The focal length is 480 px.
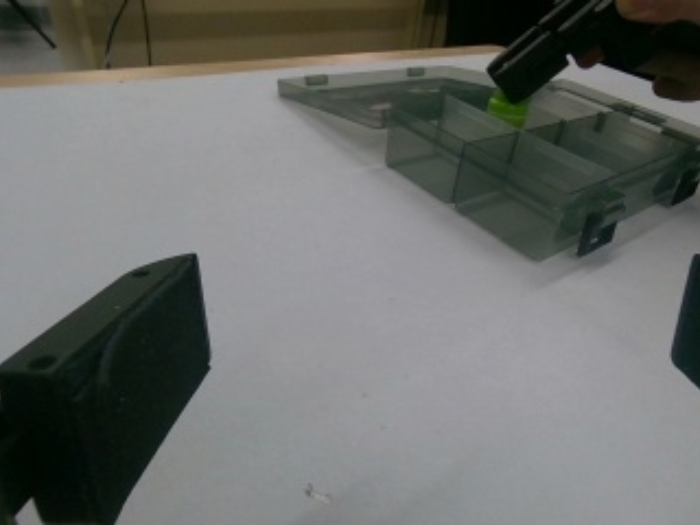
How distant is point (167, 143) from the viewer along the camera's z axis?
31.0 centimetres

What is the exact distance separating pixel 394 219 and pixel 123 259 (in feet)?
0.43

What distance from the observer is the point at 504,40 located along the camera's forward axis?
1402 mm

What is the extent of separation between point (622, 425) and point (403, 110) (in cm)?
20.0

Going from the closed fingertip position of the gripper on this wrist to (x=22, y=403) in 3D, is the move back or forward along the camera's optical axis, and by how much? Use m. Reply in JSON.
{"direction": "back", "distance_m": 0.052}

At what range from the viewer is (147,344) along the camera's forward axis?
0.07 m

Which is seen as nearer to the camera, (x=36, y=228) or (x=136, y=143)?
(x=36, y=228)

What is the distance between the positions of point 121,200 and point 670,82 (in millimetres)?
336

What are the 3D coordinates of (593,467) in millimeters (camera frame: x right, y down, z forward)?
(80, 67, 148)

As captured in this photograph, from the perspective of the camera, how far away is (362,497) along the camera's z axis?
0.447 feet

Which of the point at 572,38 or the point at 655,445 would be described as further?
the point at 572,38

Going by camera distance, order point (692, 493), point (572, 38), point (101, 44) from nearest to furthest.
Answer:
point (692, 493) < point (572, 38) < point (101, 44)

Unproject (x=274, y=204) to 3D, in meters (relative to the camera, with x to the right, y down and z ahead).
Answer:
(-0.040, -0.032, 0.263)

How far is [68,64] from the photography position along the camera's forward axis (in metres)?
1.70

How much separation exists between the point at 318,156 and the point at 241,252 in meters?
0.11

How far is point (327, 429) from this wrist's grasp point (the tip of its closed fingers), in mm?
72

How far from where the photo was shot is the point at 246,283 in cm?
20.8

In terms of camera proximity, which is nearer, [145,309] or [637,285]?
[145,309]

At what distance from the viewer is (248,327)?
18.7cm

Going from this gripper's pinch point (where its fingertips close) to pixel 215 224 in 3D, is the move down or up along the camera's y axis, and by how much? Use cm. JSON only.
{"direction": "up", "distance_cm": 2.1}

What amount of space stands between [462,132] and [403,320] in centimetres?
16.4

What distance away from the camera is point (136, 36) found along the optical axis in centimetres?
140.5

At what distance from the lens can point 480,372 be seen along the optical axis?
0.18 meters

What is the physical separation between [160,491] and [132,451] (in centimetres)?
7.8

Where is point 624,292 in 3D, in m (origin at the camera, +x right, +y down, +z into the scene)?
(0.136, 0.015, 0.225)

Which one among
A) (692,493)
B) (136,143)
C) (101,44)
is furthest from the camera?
(101,44)

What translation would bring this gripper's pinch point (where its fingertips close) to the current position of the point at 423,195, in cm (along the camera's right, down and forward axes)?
(2.5, -4.2, 17.4)
